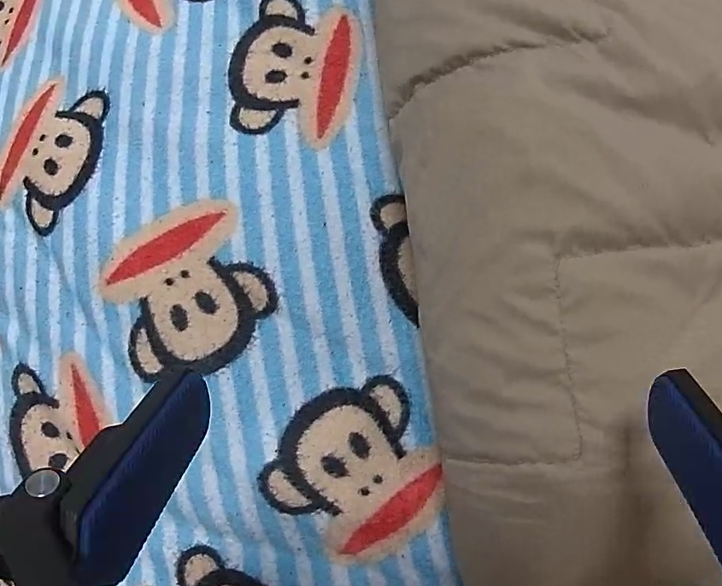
**Question:** The spot at pixel <453, 143> is how far from the camera?
**Answer:** Around 6.7 in.

**Question:** how far between the spot at pixel <453, 143> and the spot at pixel <161, 55>
**Answer:** Around 7.4 in.

**Question:** Seen from the camera, which is farther off, the spot at pixel <94, 53> or the spot at pixel <465, 171>?
**Answer:** The spot at pixel <94, 53>.

